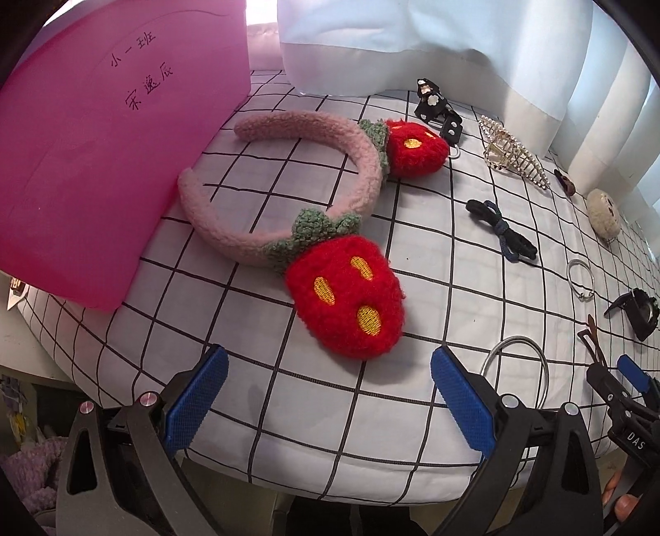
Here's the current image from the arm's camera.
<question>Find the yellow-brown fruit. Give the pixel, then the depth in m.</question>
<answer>Not visible</answer>
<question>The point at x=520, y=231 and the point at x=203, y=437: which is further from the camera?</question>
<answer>The point at x=520, y=231</answer>
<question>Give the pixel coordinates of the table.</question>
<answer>x=330, y=412</answer>
